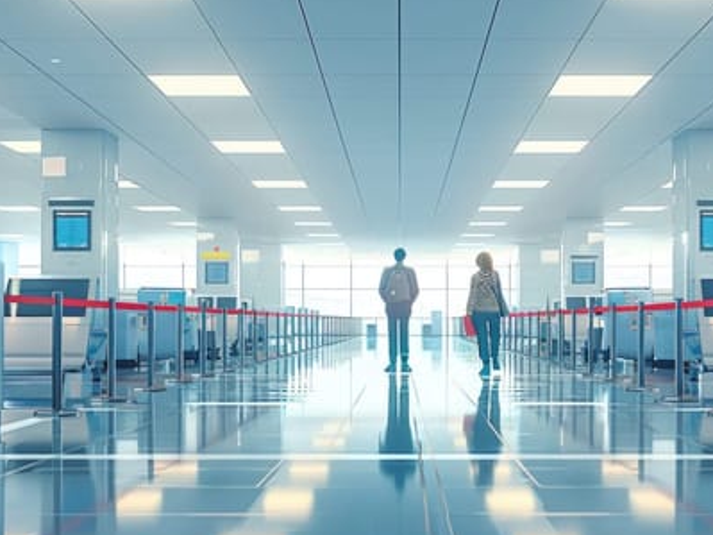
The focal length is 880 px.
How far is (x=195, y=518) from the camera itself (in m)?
3.54

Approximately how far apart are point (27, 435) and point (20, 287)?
4.68m

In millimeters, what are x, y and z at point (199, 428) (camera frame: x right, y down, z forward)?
(-1144, 1173, 6507)

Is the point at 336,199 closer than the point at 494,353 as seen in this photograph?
No

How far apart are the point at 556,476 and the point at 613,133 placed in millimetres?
9957

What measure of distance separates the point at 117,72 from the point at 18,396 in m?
3.70

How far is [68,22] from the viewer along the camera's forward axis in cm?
828

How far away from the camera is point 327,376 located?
490 inches

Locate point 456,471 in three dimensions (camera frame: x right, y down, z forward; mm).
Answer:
(516, 1048, 4526)

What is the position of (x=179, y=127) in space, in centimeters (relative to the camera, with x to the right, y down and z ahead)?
(-261, -206, 1325)

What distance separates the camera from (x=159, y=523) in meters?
3.45

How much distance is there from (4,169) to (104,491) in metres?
14.4

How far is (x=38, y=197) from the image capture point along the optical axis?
21370 millimetres

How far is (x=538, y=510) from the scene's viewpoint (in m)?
3.61

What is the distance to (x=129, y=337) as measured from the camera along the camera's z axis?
46.2ft

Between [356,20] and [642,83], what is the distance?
13.6 feet

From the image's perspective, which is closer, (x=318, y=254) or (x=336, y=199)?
(x=336, y=199)

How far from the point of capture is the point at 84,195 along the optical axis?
13.2m

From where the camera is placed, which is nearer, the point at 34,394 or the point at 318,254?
the point at 34,394

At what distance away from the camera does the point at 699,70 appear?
9.82 m

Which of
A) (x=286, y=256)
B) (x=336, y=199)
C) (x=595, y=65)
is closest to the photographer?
(x=595, y=65)

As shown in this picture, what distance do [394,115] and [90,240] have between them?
4.82m

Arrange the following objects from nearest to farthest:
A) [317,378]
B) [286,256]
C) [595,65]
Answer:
[595,65] → [317,378] → [286,256]
